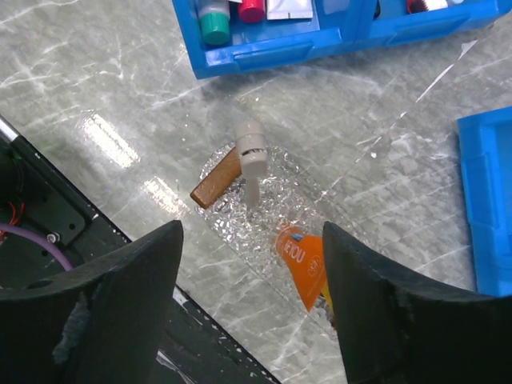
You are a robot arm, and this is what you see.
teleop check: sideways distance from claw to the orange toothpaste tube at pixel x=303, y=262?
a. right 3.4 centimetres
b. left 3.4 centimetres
a
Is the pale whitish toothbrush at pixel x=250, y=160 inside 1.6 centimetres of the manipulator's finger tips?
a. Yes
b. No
b
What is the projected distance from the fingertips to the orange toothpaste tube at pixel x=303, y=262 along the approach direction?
1.8 centimetres
